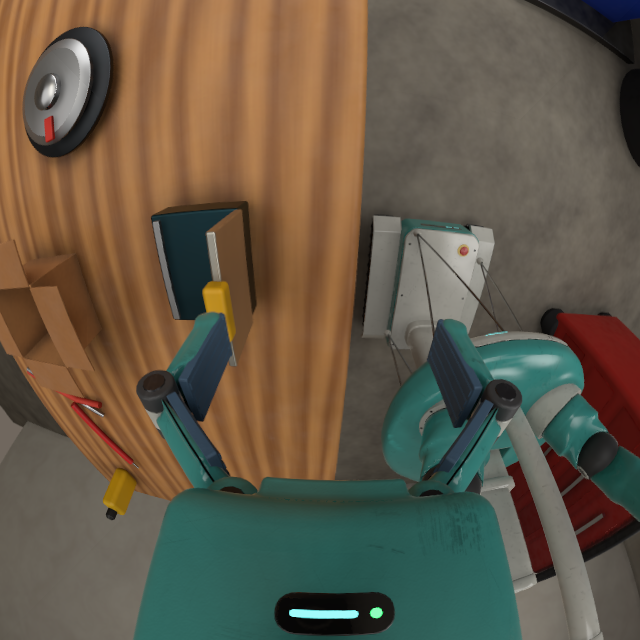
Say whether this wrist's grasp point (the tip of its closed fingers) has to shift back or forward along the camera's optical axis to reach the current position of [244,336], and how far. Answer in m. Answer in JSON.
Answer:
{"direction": "forward", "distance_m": 0.154}

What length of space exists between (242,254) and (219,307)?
7.8 cm

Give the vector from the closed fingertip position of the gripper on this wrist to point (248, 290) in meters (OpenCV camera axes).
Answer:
(-0.079, -0.038, 0.164)

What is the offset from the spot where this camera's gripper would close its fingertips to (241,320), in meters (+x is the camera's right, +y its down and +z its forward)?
(-0.080, -0.007, 0.142)

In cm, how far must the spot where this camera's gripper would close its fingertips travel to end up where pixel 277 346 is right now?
27.7

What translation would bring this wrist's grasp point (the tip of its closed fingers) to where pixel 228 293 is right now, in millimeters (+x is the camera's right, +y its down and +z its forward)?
(-75, -28, 82)

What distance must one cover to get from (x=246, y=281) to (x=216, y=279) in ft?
0.246

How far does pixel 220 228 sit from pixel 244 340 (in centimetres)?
12.2

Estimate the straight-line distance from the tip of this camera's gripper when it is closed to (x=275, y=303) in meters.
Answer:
0.240

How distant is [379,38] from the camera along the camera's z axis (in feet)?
2.392

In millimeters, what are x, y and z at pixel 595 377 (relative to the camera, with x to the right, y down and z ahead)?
(1244, 260, 914)

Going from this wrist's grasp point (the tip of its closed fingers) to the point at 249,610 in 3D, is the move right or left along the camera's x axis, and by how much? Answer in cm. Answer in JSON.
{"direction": "left", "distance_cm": 1.6}

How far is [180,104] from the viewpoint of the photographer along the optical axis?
0.233m

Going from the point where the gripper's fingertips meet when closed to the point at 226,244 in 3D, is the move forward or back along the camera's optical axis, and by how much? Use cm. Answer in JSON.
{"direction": "forward", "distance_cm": 8.7}

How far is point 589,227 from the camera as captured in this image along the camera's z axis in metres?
1.049

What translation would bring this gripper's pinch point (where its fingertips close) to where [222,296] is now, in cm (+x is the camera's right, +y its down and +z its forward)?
(-7.6, -2.5, 7.3)

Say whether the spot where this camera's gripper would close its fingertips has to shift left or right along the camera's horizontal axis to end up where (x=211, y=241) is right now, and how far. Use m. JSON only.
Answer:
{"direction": "left", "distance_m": 0.083}

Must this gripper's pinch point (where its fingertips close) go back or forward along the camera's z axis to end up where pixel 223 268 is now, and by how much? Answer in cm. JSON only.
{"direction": "forward", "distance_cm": 8.4}

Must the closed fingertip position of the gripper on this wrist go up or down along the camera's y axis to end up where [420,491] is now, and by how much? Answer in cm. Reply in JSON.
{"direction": "down", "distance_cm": 3.4}

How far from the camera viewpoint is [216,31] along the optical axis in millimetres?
188
